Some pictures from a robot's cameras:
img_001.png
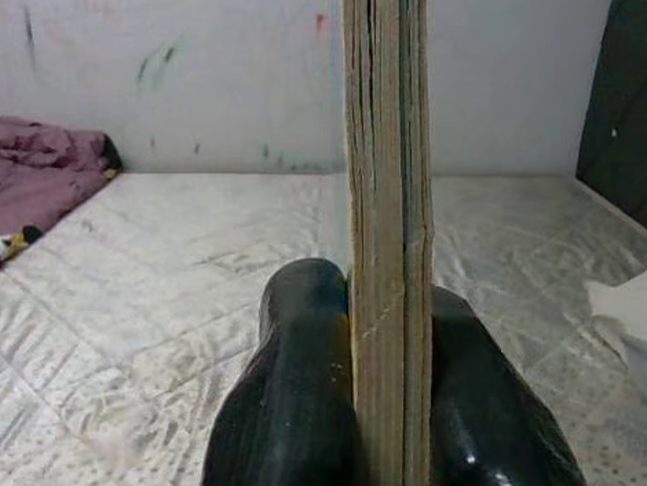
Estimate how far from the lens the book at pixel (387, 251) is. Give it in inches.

2.6 inches

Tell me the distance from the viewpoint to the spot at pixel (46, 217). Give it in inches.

47.6 inches

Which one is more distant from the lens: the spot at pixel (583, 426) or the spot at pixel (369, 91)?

the spot at pixel (583, 426)

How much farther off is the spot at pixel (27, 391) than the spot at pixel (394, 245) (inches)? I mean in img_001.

25.8 inches

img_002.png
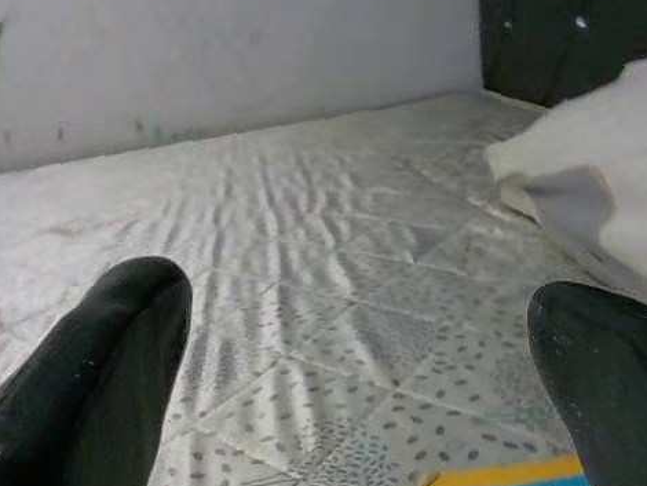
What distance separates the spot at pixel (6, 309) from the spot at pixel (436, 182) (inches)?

22.9 inches

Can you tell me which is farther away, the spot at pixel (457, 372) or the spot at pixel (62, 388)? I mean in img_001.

the spot at pixel (62, 388)

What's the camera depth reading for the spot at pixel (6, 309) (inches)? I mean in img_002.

24.6 inches

